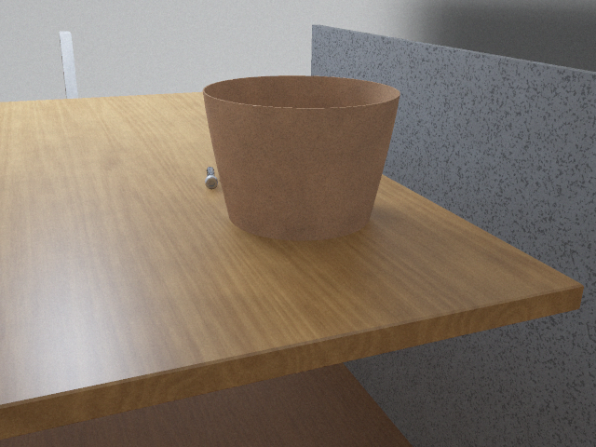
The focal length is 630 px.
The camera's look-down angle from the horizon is 21°.
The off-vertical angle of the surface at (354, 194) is 11°.
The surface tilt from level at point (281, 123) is 84°.
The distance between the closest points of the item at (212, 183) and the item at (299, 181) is 0.06 m.
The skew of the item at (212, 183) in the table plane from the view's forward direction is 9°.
